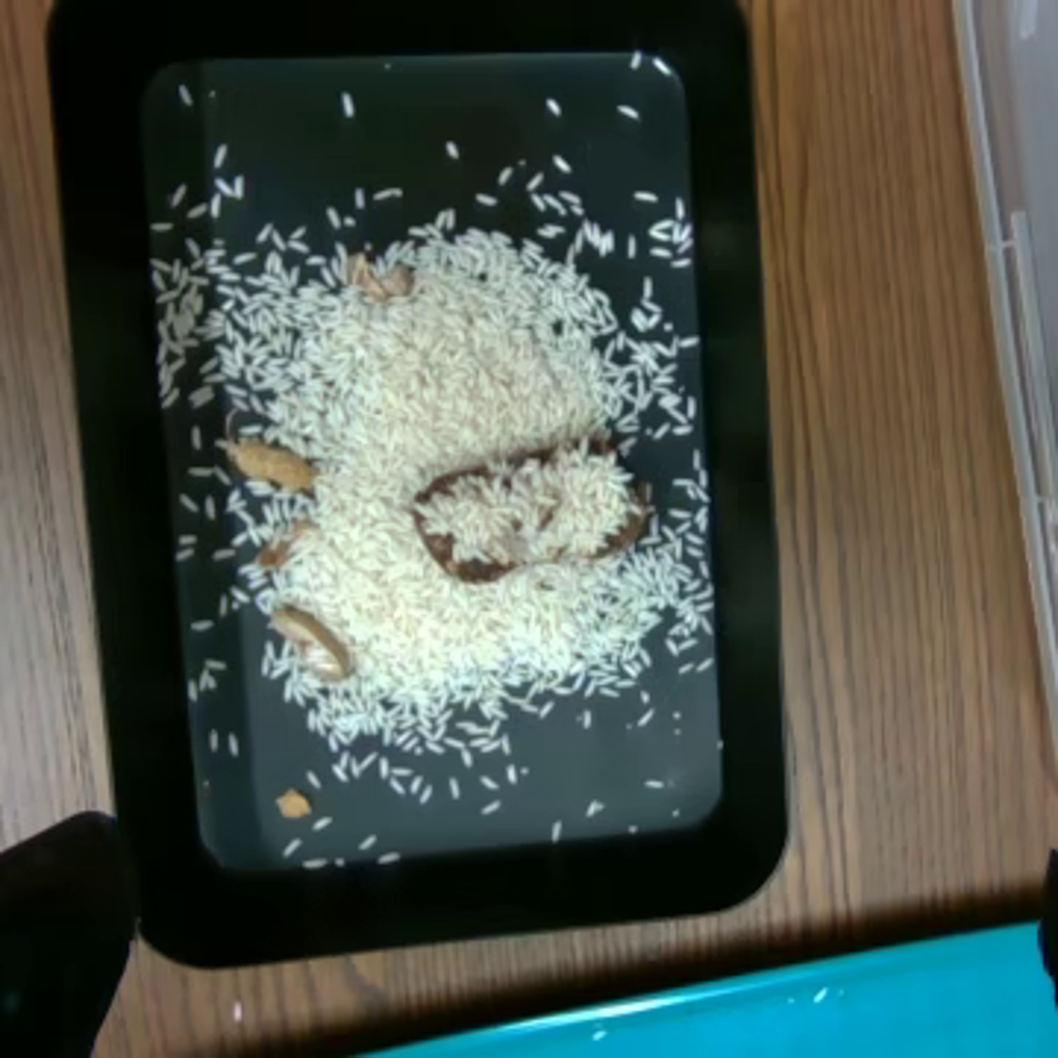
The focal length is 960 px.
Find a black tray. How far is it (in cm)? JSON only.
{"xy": [233, 909], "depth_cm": 29.4}
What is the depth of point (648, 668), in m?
0.309
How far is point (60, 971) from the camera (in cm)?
8.3
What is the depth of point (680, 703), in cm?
31.1
